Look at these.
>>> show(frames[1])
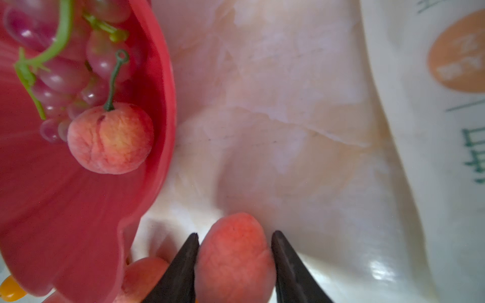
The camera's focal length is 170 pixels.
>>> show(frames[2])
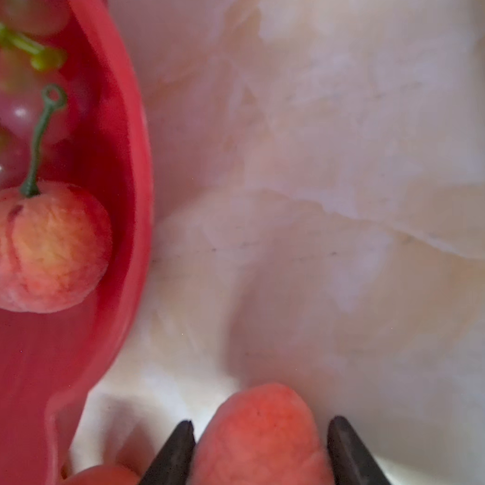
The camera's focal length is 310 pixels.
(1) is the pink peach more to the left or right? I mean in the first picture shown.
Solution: left
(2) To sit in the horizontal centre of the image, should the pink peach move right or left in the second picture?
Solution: right
